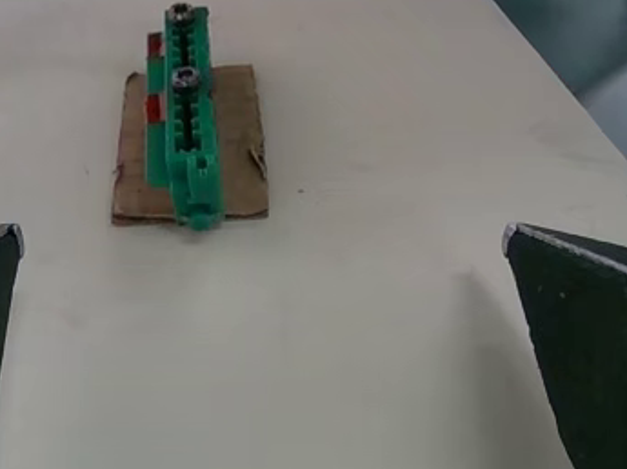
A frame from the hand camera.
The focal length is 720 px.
Looking at the spot at pixel [182, 44] and the spot at pixel [342, 424], the one further back is the spot at pixel [182, 44].
Looking at the spot at pixel [260, 173] and the spot at pixel [547, 329], the one further back is the spot at pixel [260, 173].
Looking at the spot at pixel [124, 406] and the spot at pixel [169, 55], the one further back is the spot at pixel [169, 55].
From the viewpoint of this photo, the spot at pixel [391, 259] is 0.12 meters away.
A straight line from the spot at pixel [169, 55] to the spot at pixel [547, 329] would be 0.08 meters long.
The spot at pixel [391, 259] lies at a distance from the spot at pixel [342, 424] of about 0.03 meters.
